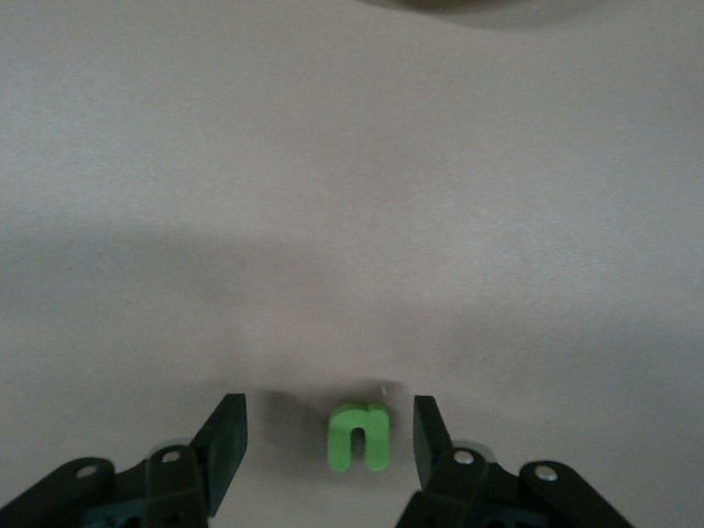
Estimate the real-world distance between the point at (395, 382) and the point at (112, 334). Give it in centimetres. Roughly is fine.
11 cm
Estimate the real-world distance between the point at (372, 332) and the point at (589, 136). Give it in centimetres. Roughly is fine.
12 cm
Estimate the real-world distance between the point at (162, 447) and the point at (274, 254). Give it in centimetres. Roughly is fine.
9 cm
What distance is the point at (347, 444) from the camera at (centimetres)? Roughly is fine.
16 cm
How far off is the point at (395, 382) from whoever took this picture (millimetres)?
168 mm
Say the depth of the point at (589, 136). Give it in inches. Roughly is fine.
7 in
